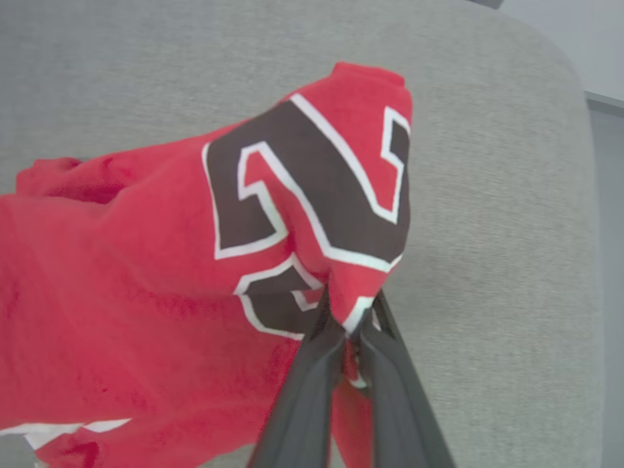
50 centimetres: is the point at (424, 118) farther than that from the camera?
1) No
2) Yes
1) No
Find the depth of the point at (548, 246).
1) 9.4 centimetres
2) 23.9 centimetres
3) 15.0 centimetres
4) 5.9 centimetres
2) 23.9 centimetres
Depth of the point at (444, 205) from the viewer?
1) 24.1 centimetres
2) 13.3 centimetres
1) 24.1 centimetres
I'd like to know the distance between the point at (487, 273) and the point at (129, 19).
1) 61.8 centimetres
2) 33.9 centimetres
2) 33.9 centimetres
